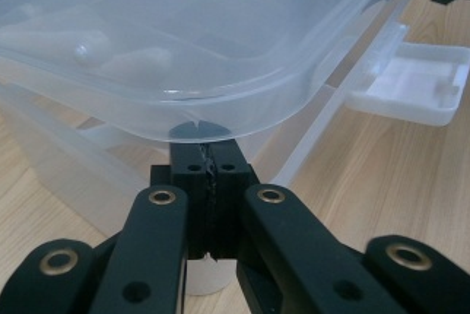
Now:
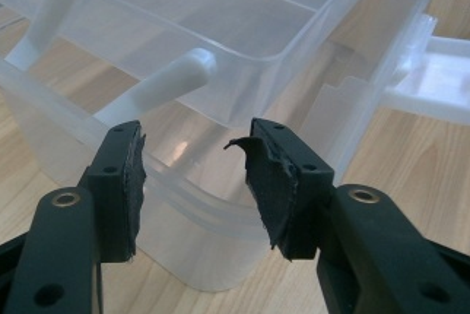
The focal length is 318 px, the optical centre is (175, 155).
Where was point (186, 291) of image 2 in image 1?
hidden
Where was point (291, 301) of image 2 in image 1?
hidden
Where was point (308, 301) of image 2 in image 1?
hidden
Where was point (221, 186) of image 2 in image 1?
hidden
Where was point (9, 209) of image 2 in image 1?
out of view
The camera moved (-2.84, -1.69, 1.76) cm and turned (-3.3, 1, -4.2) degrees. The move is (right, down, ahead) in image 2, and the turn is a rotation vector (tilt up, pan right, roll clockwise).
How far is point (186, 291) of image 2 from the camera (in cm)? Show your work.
Same point in image 1: hidden, so can't triangulate
Depth ≈ 18.1 cm
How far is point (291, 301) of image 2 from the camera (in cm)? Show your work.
Same point in image 1: hidden, so can't triangulate
Depth ≈ 18.0 cm
